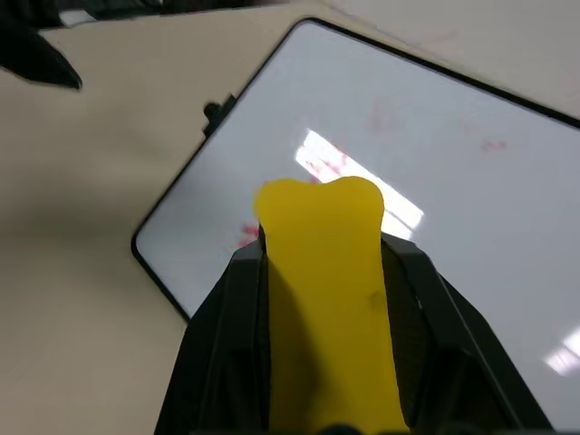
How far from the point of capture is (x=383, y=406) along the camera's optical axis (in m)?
0.079

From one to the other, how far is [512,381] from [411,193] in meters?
0.135

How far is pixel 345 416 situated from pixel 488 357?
3.4cm

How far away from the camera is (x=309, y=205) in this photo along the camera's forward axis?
9.8 cm

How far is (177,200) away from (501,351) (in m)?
0.209

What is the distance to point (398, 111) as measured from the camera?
196mm

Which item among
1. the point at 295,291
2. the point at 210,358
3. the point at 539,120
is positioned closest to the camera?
the point at 210,358

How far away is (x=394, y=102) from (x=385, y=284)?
139 mm

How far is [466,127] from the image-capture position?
181 millimetres

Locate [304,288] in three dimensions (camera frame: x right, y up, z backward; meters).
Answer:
(0.005, -0.018, -0.088)

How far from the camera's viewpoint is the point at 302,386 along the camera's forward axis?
0.080 meters

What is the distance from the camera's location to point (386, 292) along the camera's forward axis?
0.089 meters

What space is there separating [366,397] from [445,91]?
0.550 ft

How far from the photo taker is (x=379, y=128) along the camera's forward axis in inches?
7.78

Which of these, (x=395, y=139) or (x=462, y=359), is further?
(x=395, y=139)

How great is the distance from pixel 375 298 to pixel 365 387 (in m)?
0.020

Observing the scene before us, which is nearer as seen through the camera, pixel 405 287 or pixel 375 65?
pixel 405 287

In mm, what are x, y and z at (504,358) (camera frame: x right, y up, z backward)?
(38, -24, -61)

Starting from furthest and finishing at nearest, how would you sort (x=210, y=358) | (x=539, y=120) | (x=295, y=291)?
(x=539, y=120) → (x=295, y=291) → (x=210, y=358)

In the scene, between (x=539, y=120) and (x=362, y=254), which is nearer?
(x=362, y=254)

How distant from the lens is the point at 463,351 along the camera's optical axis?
61 mm

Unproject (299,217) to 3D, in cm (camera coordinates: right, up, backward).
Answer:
(0.4, 0.0, -9.6)

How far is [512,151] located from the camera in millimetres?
171
